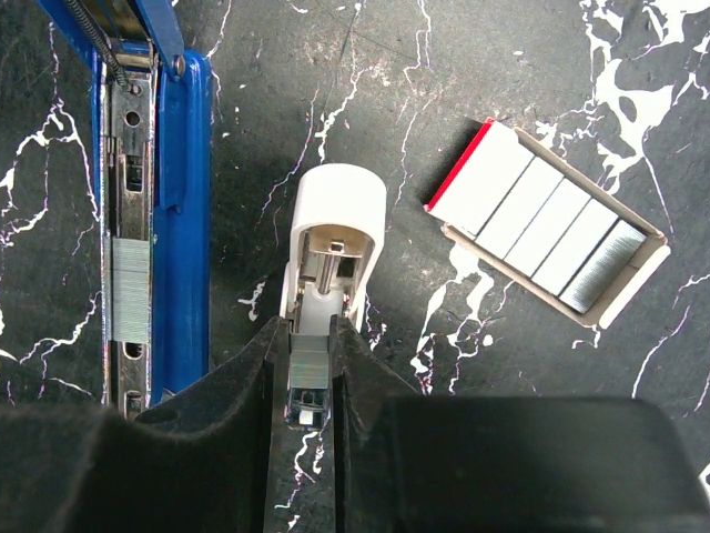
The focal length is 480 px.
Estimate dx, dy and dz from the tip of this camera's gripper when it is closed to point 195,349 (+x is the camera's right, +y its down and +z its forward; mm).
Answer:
(-45, 12, 29)

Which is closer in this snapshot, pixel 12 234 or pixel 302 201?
pixel 302 201

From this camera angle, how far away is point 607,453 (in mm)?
33

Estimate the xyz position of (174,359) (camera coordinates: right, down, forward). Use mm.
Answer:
(-67, 34, 175)

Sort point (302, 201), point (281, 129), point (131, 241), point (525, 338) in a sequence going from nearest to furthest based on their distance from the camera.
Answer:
point (302, 201) < point (131, 241) < point (281, 129) < point (525, 338)

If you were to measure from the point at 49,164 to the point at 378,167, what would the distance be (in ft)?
0.376

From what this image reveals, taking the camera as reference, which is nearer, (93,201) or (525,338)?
(93,201)

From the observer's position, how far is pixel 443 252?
7.02 inches

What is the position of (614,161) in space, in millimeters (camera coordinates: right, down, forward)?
(91, -37, 172)

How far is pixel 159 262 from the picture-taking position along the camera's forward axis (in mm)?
149

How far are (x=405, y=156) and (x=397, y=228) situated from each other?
25 millimetres

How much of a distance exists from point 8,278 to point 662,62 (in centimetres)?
24.2

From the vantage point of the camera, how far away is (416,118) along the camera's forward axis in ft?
0.539

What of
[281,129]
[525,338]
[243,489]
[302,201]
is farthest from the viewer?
[525,338]

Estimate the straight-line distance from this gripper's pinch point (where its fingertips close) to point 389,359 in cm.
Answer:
5.3

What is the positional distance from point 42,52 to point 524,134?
0.520ft

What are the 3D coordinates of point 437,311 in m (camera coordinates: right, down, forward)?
(0.031, 0.017, 0.185)

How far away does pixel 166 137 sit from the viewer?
13.7 cm

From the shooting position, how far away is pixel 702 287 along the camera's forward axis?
188mm

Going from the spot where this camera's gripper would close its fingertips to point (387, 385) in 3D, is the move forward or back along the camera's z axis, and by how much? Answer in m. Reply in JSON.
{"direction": "back", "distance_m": 0.058}

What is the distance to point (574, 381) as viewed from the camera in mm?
197

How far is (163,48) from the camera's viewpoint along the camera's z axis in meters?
0.121

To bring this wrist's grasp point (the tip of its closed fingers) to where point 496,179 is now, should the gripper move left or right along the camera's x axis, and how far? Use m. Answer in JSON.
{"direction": "right", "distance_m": 0.062}

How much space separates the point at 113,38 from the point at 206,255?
0.075 meters

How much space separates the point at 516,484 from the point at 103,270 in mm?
142

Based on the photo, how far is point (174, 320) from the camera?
171 millimetres

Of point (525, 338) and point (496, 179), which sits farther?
point (525, 338)
